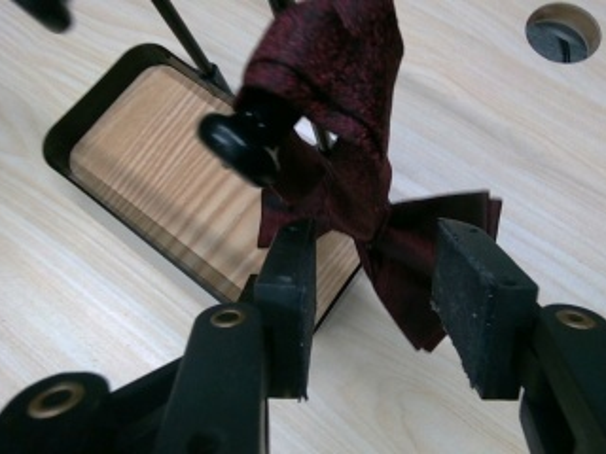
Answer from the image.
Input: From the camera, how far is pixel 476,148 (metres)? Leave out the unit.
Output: 0.252
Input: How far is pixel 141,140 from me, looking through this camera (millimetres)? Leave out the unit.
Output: 275
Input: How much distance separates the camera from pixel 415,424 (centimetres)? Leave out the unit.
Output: 21.6
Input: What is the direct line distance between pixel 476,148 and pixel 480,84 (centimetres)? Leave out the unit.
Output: 4.7
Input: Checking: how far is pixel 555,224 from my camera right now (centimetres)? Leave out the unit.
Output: 23.2
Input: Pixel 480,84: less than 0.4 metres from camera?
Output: Yep
